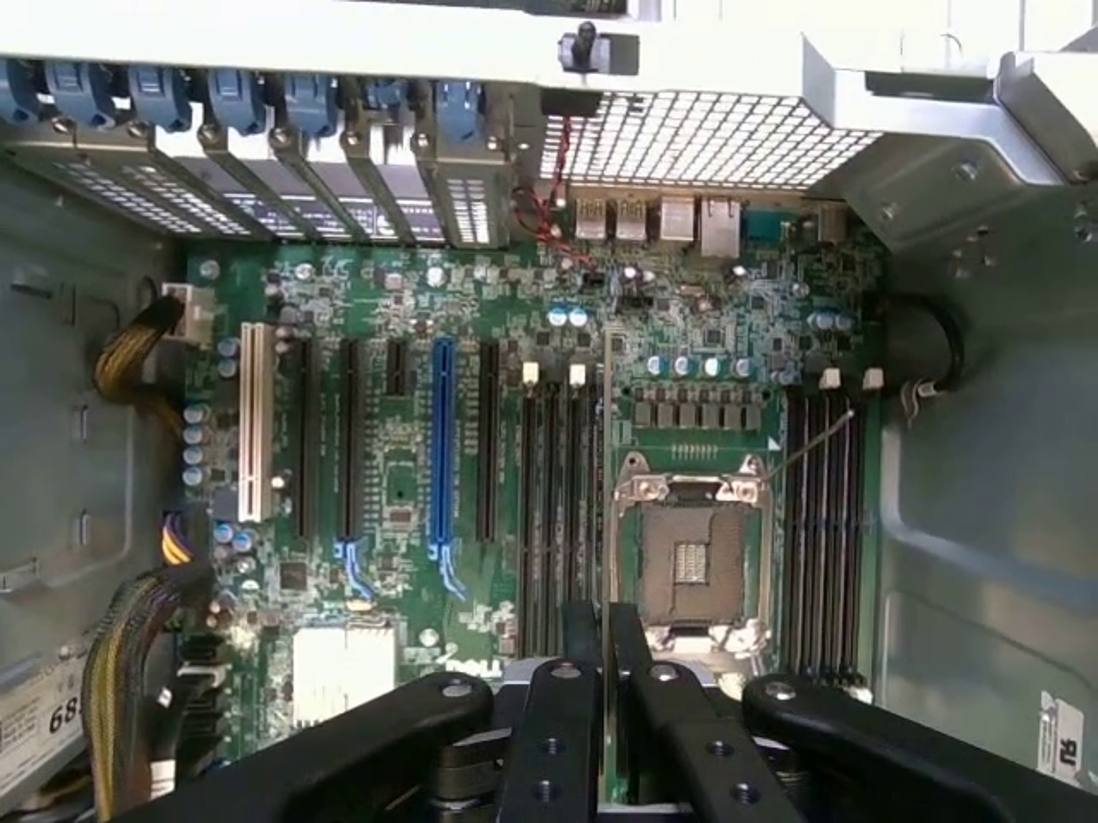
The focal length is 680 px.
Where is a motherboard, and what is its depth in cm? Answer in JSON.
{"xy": [448, 444], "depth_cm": 30.0}
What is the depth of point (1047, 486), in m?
0.224
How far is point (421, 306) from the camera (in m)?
0.307
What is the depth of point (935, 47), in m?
0.343
